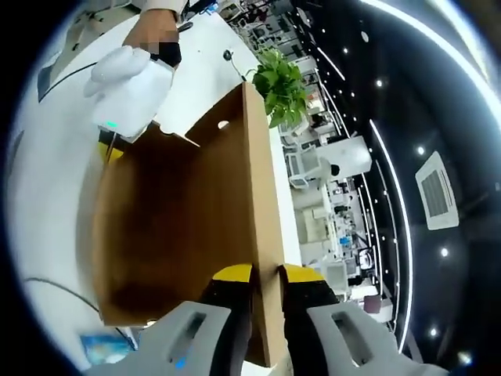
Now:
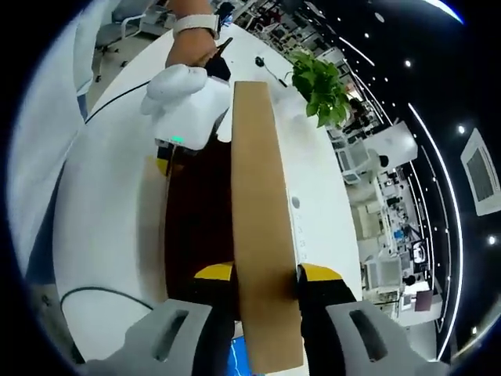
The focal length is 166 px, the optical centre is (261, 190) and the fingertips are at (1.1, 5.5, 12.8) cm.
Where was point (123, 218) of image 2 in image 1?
[65, 205]
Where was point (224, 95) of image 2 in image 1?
[164, 81]
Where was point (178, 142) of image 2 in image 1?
[111, 128]
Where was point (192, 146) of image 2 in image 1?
[124, 132]
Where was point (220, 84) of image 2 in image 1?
[163, 70]
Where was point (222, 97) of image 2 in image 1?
[162, 83]
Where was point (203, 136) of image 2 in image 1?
[136, 123]
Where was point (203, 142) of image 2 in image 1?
[135, 129]
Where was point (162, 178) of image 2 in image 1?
[101, 164]
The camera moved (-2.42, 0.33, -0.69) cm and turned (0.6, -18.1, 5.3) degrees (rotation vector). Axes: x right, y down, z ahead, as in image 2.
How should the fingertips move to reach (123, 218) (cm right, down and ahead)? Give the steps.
In image 1: (65, 205)
Lens distortion: too large to triangulate
Estimated depth ≈ 18.9 cm
Right of the camera ≈ -21.7 cm
Down from the camera ≈ 4.4 cm
From the fingertips = (right, down, depth) − fingertips = (-21.7, 4.4, 18.9) − (1.1, 5.5, 12.8) = (-22.8, -1.1, 6.1) cm
Between the fingers? no
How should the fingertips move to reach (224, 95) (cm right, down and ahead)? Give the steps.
In image 1: (164, 81)
Lens distortion: too large to triangulate
Estimated depth ≈ 14.5 cm
Right of the camera ≈ -3.8 cm
Down from the camera ≈ -9.7 cm
From the fingertips = (right, down, depth) − fingertips = (-3.8, -9.7, 14.5) − (1.1, 5.5, 12.8) = (-4.9, -15.2, 1.7) cm
Between the fingers? no
